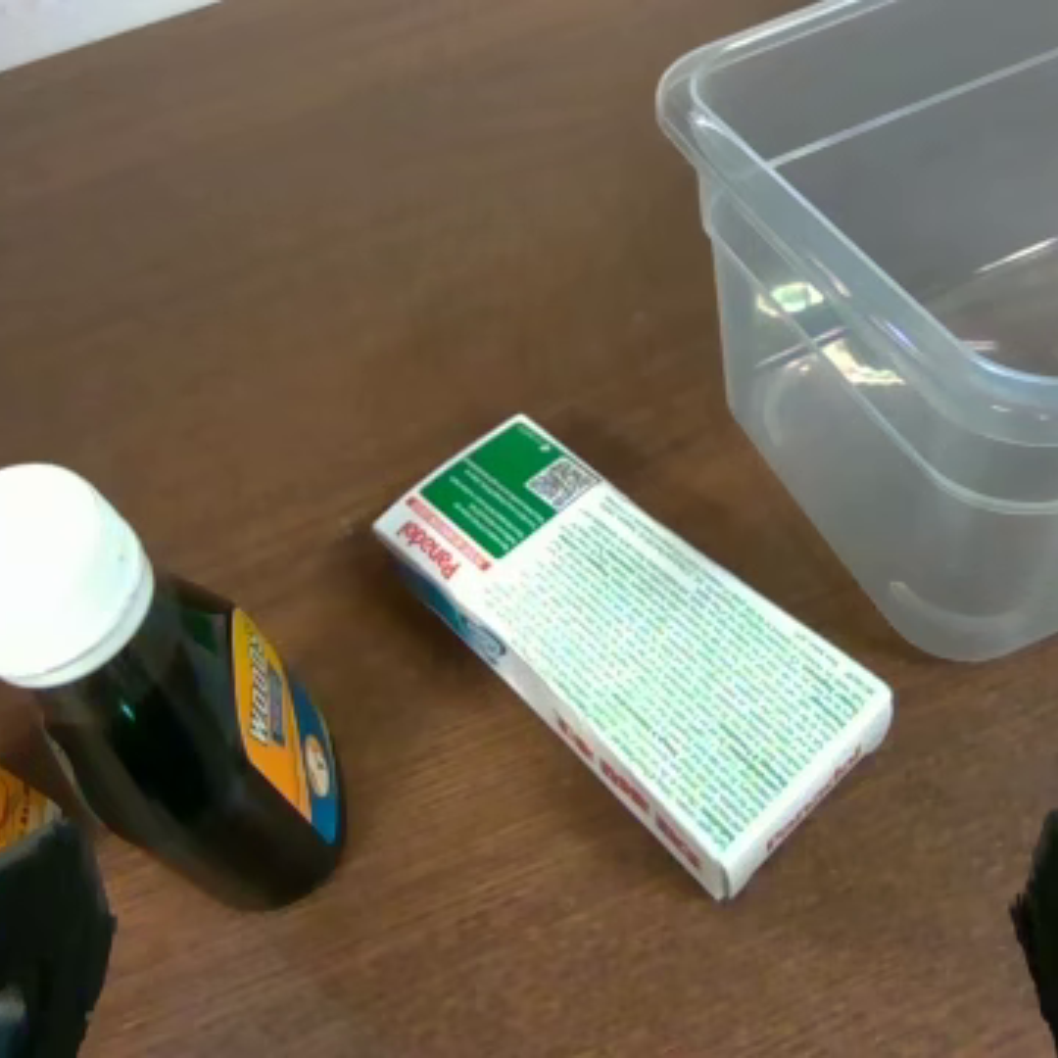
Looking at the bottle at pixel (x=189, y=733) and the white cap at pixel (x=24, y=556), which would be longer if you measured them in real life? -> bottle
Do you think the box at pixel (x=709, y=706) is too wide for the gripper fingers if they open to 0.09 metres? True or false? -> false
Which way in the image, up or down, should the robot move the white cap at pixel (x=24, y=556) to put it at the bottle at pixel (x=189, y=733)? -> down
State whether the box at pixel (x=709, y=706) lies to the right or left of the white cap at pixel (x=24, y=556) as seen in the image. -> right
